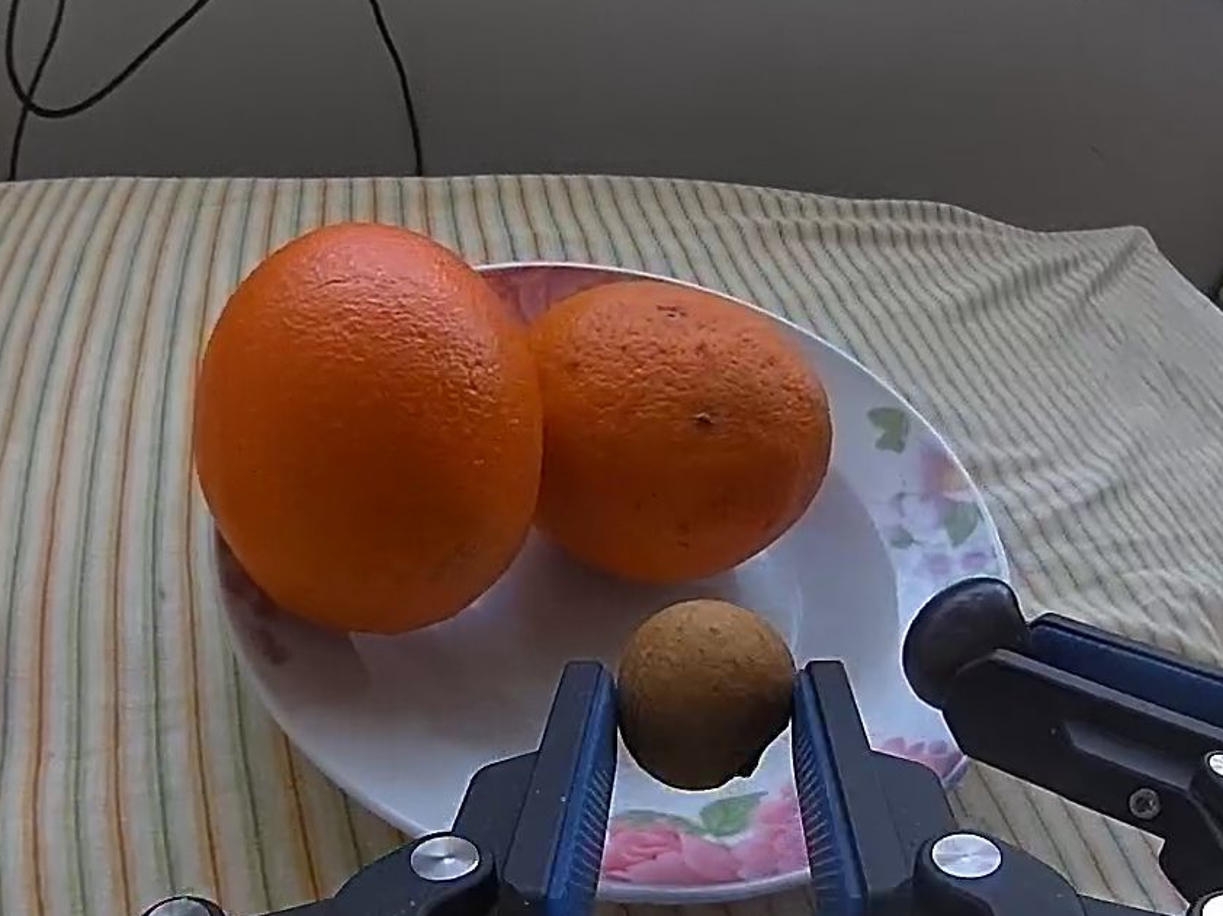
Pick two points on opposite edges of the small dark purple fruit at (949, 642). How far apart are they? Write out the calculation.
Physical span ≈ 2.4 cm
Edge pixels: (905, 674), (1016, 596)
Span in the image = √((1016 - 905)² + (674 - 596)²) = 136 px
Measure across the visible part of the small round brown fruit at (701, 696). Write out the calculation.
Physical span ≈ 2.7 cm
Edge pixels: (687, 791), (717, 600)
Span in the image = √((717 - 687)² + (791 - 600)²) = 193 px
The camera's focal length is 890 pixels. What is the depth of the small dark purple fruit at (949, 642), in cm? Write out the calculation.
Depth = focal length · physical span / span in the image = 890 · 2.4 / 136 = 15.7 cm
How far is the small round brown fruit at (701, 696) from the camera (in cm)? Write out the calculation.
Depth = focal length · physical span / span in the image = 890 · 2.7 / 193 = 12.5 cm
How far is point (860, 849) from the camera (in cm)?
8.0
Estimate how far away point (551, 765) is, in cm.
9.6
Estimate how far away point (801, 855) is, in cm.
14.1
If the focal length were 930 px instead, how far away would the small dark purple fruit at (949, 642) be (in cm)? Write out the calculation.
Depth = focal length · physical span / span in the image = 930 · 2.4 / 136 = 16.4 cm
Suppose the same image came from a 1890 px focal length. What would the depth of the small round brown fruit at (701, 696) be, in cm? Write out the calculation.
Depth = focal length · physical span / span in the image = 1890 · 2.7 / 193 = 26.4 cm
